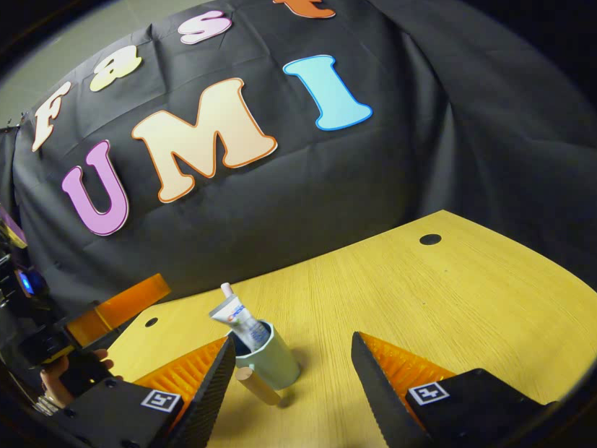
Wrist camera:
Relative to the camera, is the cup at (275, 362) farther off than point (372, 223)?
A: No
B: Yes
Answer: A
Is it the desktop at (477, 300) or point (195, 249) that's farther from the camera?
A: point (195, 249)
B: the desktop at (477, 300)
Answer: A
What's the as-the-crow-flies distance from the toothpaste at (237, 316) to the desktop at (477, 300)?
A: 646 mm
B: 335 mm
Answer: B
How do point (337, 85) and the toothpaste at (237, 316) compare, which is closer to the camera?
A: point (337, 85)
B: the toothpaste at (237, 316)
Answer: B
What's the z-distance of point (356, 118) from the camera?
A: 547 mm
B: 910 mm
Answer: A
